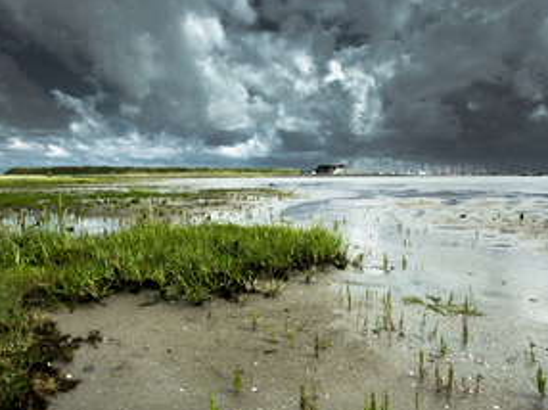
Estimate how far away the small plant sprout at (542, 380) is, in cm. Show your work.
Endpoints: (541, 367), (541, 397)
Real span: about 34.2 cm
Span in pixels = 397 - 367 = 30 px
Focal length: about 350 px
Distance from the camera = focal length * real span / span in pixels = 350 * 34.2 / 30 = 399.0 cm
